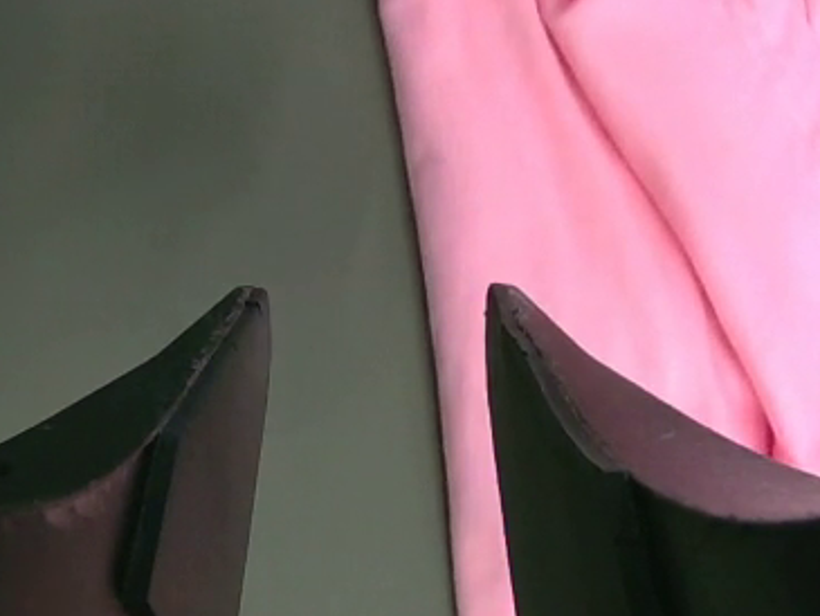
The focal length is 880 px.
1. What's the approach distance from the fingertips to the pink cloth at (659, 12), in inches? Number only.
4.0
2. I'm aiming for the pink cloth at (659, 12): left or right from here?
right
